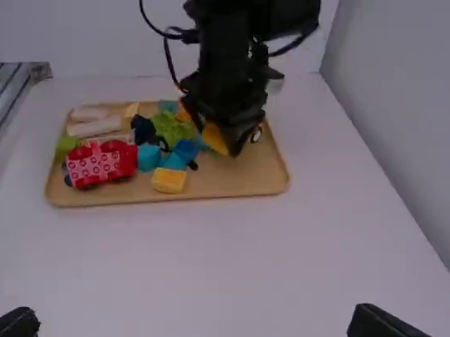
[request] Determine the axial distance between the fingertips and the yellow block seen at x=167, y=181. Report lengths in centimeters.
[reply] 38.4 centimeters
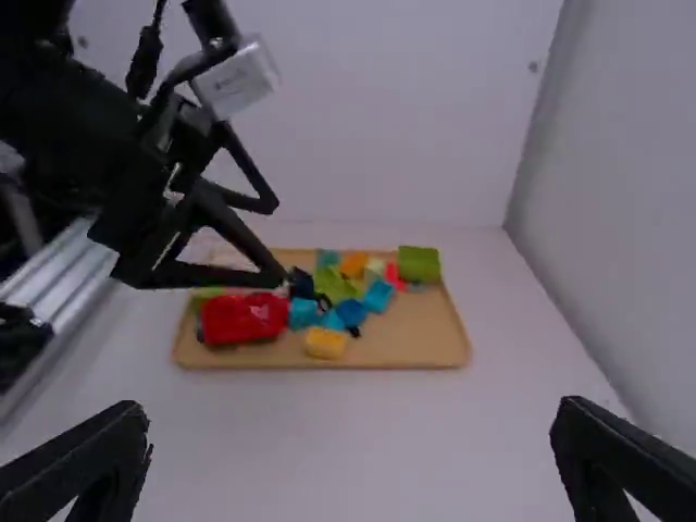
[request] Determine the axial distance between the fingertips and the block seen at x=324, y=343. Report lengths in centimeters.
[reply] 35.9 centimeters
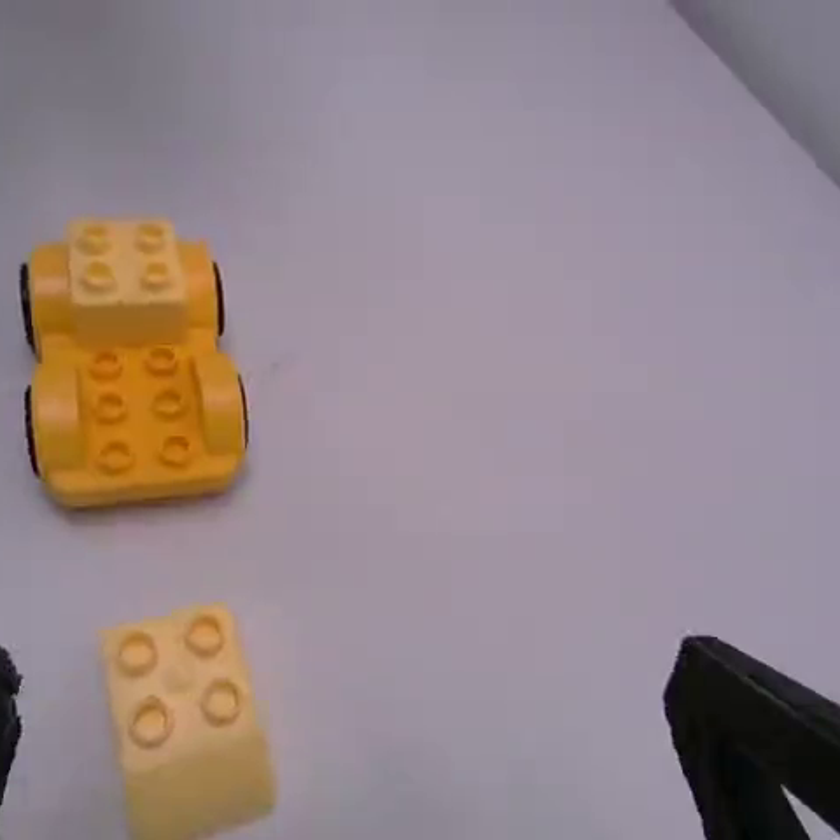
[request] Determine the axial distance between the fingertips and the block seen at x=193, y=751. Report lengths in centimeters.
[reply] 3.5 centimeters
